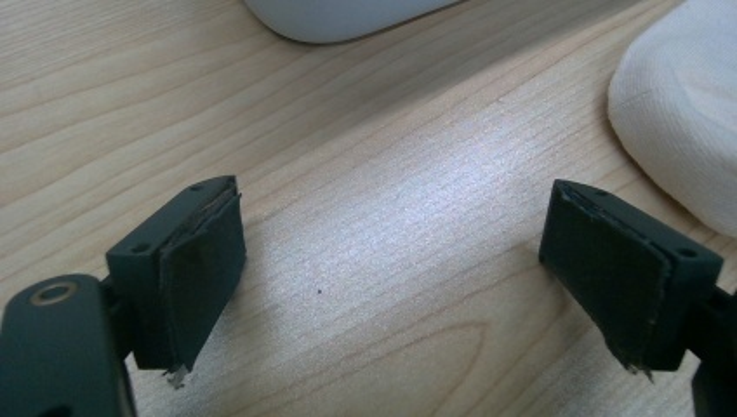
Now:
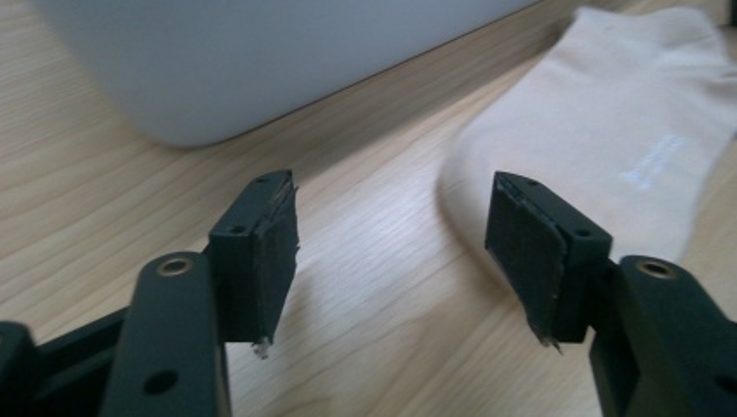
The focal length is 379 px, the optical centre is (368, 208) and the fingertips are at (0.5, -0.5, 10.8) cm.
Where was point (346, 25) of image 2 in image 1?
out of view
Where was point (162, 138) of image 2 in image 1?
[285, 32]
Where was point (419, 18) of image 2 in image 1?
out of view
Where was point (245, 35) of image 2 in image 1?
out of view
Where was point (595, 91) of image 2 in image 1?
out of view
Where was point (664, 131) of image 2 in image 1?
out of view
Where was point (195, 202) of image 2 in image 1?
[312, 107]
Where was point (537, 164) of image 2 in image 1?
[730, 84]
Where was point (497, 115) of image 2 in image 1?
[681, 24]
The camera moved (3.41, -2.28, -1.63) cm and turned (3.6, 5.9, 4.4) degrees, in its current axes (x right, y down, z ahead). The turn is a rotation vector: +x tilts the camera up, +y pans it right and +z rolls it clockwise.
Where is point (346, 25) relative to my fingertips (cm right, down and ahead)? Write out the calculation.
Same point in image 1: out of view, so can't triangulate
Depth by eye ≈ 13.7 cm
Right of the camera = (x − centre x) × depth / focal length = (346 − 368) × 13.7 / 379 = -0.8 cm
Down from the camera = (y − centre y) × depth / focal length = (25 − 208) × 13.7 / 379 = -6.6 cm
From the fingertips = (right, down, depth) − fingertips = (-0.8, -6.6, 13.7) − (0.5, -0.5, 10.8) = (-1.3, -6.1, 2.9) cm
Between the fingers? no
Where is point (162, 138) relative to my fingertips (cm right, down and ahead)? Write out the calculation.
Same point in image 1: (285, 32)
Lens distortion: small
Corrected for the turn = (285, 32) rotated by (-3.6, -5.9, -4.4) degrees = (233, 64)
Shift in y = 64 − 138 = -74 px
Pixels from centre = 64 − 208 = -144 px
Depth = (focal length × move down − pixels from centre × move ahead) / shift = (379 × (-2.28) − (-144) × (-1.63)) / (-74) = (-864.12 − 234.72) / (-74) = -1098.84 / (-74) = 14.8 cm
Right of the camera = (x − centre x) × depth / focal length = (162 − 368) × 14.8 / 379 = -8.0 cm
Down from the camera = (y − centre y) × depth / focal length = (138 − 208) × 14.8 / 379 = -2.7 cm
From the fingertips = (right, down, depth) − fingertips = (-8.0, -2.7, 14.8) − (0.5, -0.5, 10.8) = (-8.5, -2.2, 4.0) cm
Between the fingers? no
